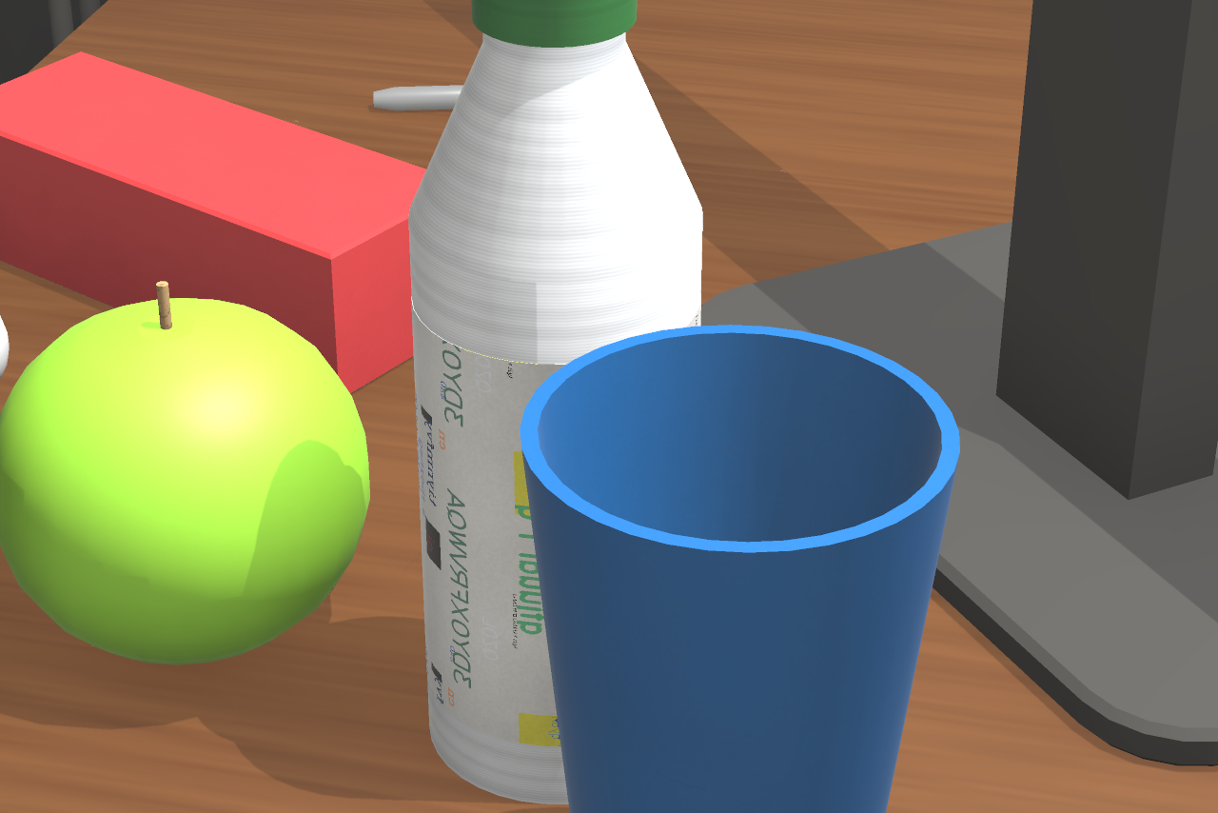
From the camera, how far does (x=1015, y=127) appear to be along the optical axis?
0.804 m

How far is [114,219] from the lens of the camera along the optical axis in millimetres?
679

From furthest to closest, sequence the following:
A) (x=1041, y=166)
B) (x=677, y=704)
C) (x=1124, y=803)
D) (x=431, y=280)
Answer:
(x=1041, y=166), (x=1124, y=803), (x=431, y=280), (x=677, y=704)

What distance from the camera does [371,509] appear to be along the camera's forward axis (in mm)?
609

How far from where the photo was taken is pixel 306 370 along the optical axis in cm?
53.5

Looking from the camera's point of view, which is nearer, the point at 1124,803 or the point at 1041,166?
the point at 1124,803

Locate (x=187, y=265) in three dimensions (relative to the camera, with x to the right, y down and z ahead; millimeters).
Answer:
(-112, -37, 668)

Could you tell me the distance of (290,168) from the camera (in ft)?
2.216

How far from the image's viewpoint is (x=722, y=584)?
396 mm

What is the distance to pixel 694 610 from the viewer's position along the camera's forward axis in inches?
15.74

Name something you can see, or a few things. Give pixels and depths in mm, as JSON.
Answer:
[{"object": "block", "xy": [206, 208], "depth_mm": 654}]

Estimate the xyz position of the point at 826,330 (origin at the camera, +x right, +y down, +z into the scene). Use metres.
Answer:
(0.058, -0.020, 0.666)

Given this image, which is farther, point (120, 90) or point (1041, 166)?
point (120, 90)

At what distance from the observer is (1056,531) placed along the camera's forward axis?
1.915 feet

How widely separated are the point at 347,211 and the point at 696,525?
0.215 metres

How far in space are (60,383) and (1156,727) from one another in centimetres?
23.8

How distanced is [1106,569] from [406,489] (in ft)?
0.556

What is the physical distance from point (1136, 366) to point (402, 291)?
0.194 meters
